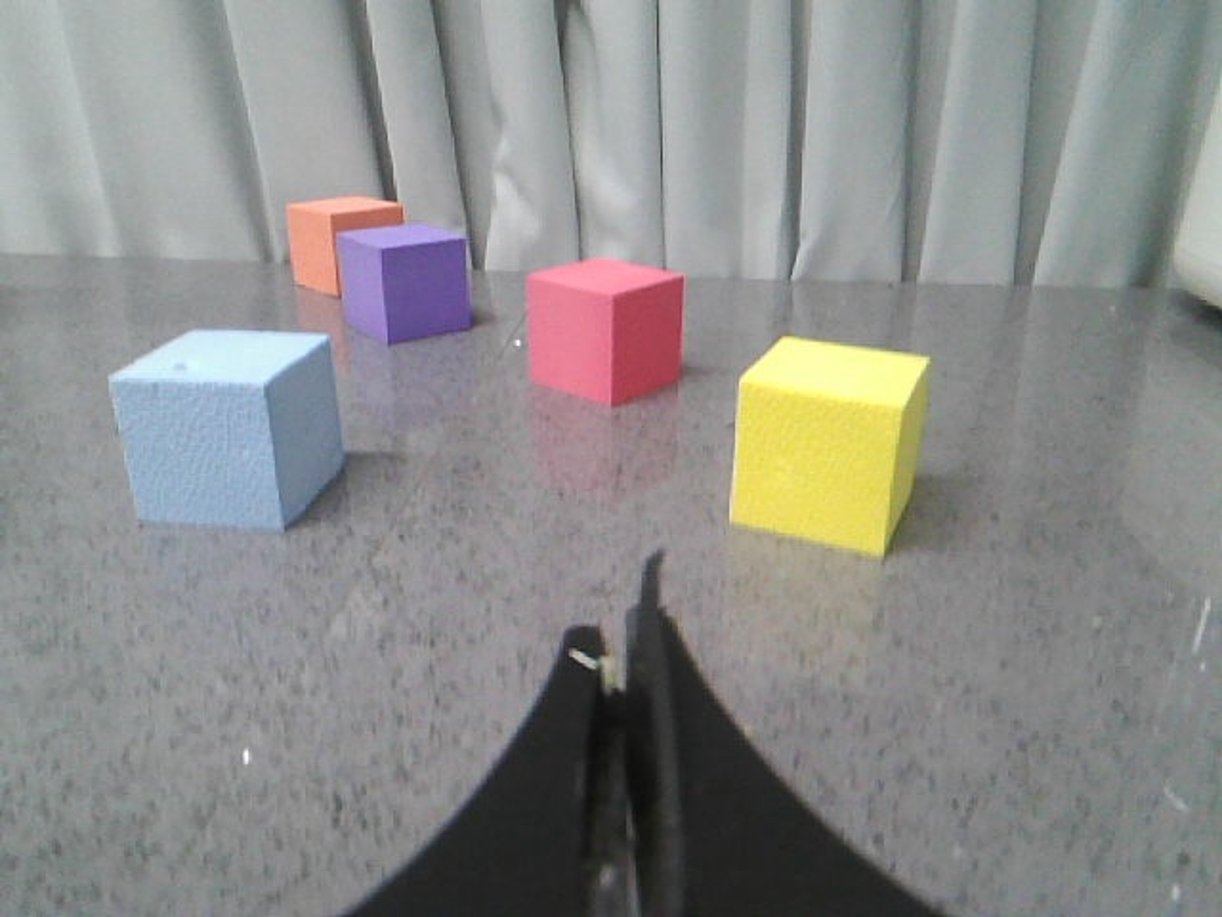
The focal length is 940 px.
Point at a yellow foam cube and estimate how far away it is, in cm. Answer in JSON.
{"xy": [829, 428], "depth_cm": 34.0}
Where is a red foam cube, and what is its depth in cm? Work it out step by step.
Pixel: (604, 319)
Endpoints: (529, 332), (680, 332)
Apparent span = 680 − 529 = 151 px
Physical span ≈ 8.2 cm
Distance from the camera = focal length × physical span / apparent span = 940 × 8.2 / 151 = 51.0 cm
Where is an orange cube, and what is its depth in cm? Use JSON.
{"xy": [316, 220], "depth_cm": 67.3}
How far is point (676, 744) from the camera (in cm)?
8.4
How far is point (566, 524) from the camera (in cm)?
37.0
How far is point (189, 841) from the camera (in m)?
0.224
